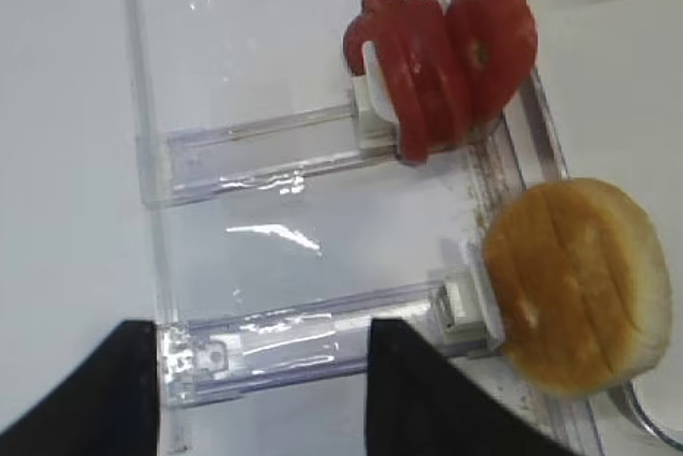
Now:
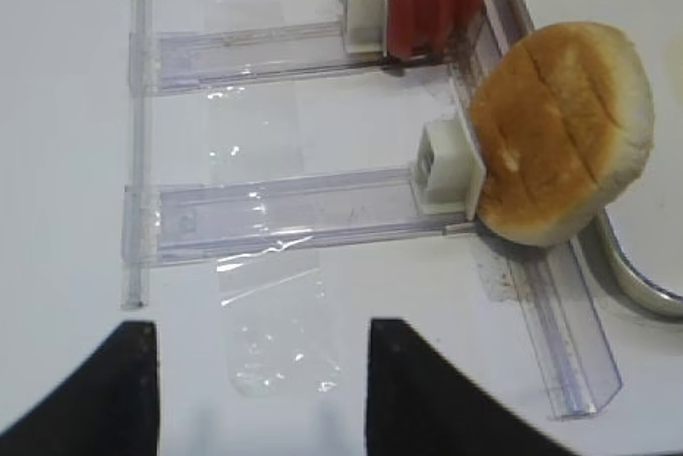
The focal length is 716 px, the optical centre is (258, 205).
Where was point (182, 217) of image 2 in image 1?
[213, 352]
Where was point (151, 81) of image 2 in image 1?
[164, 190]
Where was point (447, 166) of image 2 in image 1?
[467, 323]
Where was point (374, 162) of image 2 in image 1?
[394, 274]
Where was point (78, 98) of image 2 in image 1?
[95, 215]
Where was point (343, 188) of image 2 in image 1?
[366, 307]
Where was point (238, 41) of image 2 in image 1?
[246, 132]
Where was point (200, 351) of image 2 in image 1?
out of view
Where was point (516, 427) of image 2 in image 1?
on the gripper
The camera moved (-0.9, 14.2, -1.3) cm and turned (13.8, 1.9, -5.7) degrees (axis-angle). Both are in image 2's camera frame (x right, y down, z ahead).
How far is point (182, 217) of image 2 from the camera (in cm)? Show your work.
In image 1: (213, 352)
Lens distortion: small
Without the rotation = (213, 352) rotated by (-13.8, -1.9, 5.7) degrees = (160, 538)
Shift in y = 538 − 217 = 321 px
Pixels from centre = 538 − 205 = 333 px
Depth = (focal length × move down − pixels from centre × move ahead) / shift = (716 × 14.2 − 333 × (-1.3)) / 321 = (10167.2 − (-432.9)) / 321 = 10600.1 / 321 = 33.0 cm
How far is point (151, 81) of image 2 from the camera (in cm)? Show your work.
In image 1: (164, 190)
Lens distortion: small
Without the rotation = (164, 190) rotated by (-13.8, -1.9, 5.7) degrees = (130, 354)
Shift in y = 354 − 81 = 273 px
Pixels from centre = 354 − 205 = 149 px
Depth = (focal length × move down − pixels from centre × move ahead) / shift = (716 × 14.2 − 149 × (-1.3)) / 273 = (10167.2 − (-193.7)) / 273 = 10360.9 / 273 = 38.0 cm
